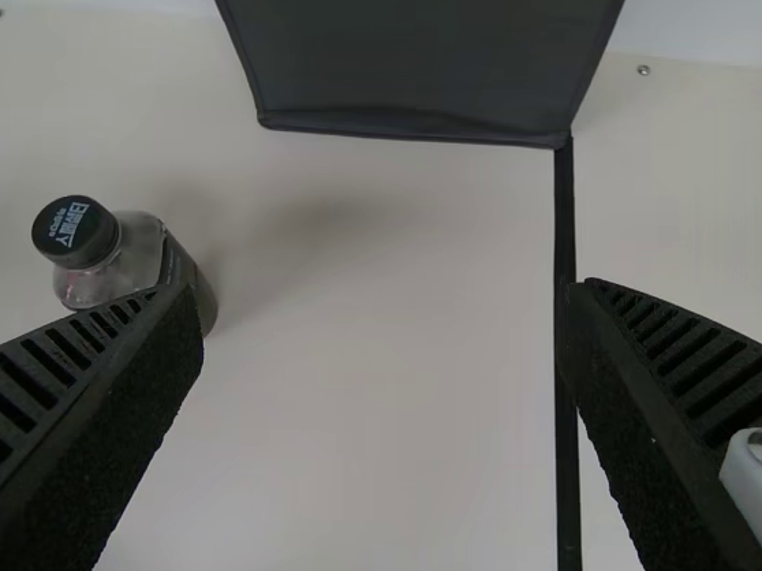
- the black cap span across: 4.1 cm
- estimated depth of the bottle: 30.3 cm
